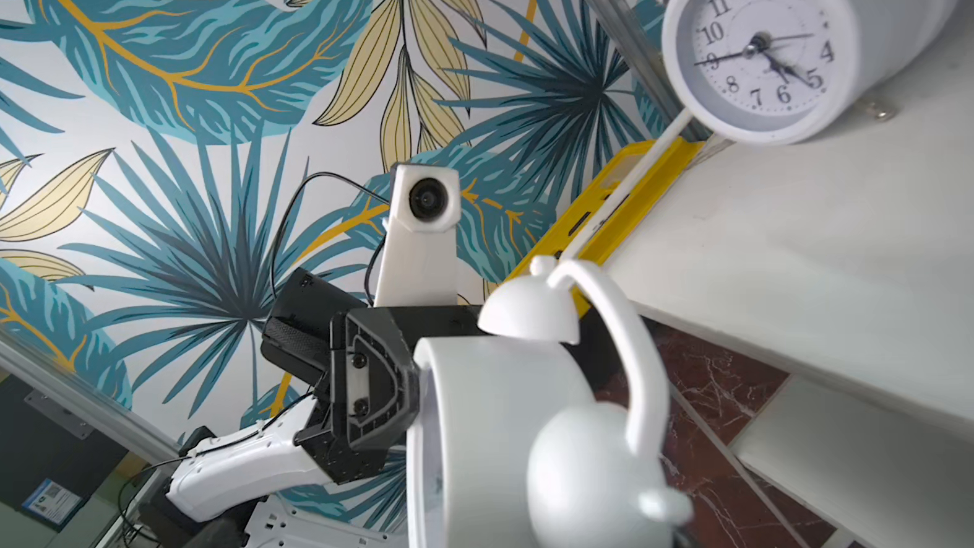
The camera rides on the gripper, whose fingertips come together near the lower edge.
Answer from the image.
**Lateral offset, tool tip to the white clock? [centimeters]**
13.4 to the right

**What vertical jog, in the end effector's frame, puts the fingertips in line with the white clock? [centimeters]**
10.7 up

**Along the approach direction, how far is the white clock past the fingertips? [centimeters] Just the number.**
12.6

